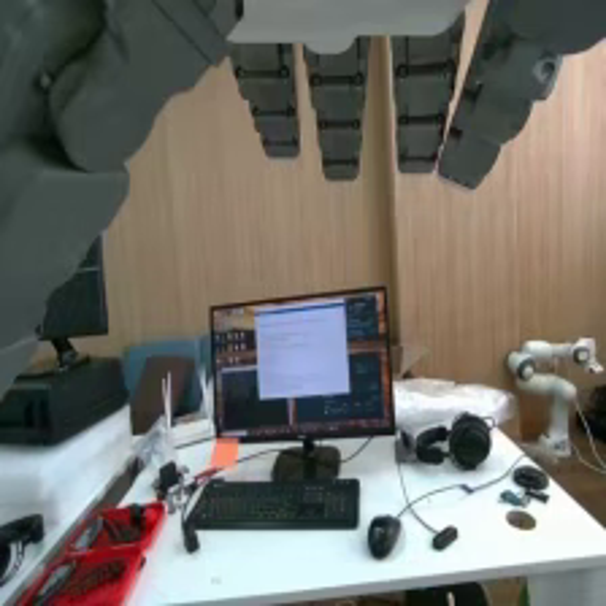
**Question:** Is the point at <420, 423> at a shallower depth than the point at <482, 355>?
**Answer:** Yes.

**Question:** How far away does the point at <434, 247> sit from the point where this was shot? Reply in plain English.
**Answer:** The camera depth at the point at <434, 247> is 2.45 m.

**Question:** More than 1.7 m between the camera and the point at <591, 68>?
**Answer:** Yes.

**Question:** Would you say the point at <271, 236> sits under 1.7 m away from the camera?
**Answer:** No.

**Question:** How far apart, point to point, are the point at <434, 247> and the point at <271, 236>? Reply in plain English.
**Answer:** The straight-line distance between the point at <434, 247> and the point at <271, 236> is 1.11 m.

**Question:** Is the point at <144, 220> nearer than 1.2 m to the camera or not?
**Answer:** No.

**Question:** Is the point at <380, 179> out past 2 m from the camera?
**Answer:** Yes.

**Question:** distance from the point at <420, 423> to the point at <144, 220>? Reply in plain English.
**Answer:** The distance separating the point at <420, 423> and the point at <144, 220> is roughly 2.23 m.

